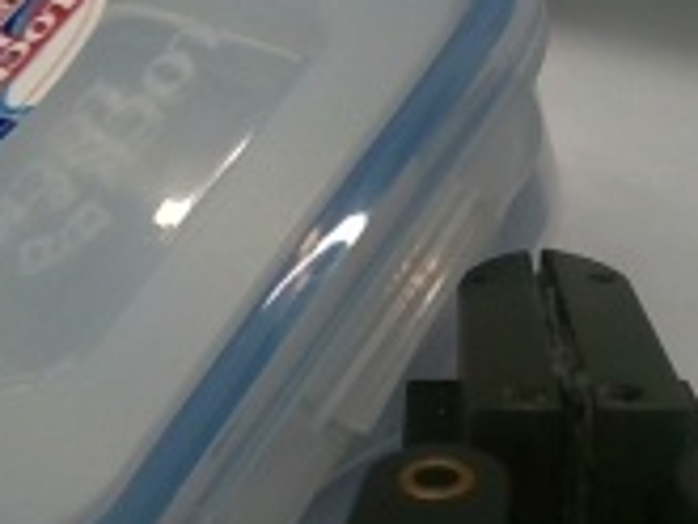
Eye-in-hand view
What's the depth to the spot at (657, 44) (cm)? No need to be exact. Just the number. 15
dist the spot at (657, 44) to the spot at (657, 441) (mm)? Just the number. 94
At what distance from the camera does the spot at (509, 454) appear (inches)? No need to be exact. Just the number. 3
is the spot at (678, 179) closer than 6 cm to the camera No.
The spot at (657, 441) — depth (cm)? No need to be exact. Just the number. 7
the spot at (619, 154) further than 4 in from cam Yes.
